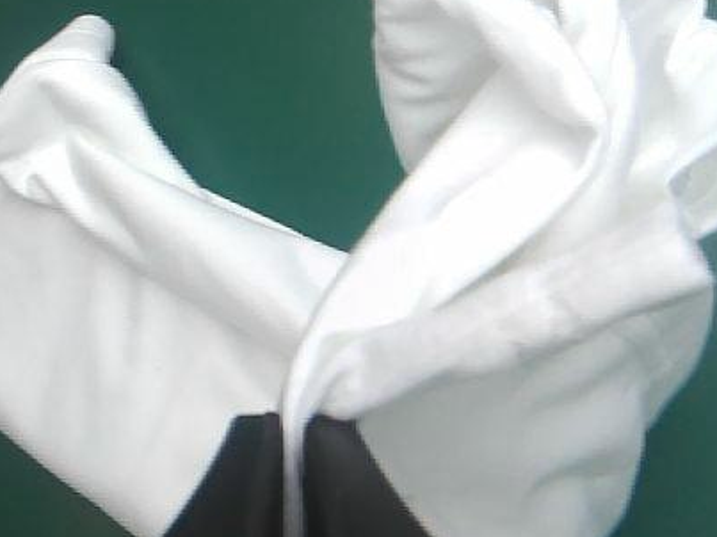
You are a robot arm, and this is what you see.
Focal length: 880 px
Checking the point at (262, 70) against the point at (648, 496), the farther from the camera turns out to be the point at (262, 70).
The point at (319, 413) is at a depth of 12.2 cm.
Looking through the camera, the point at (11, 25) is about 48.7 cm away.
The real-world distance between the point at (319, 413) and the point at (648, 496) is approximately 20.5 cm.
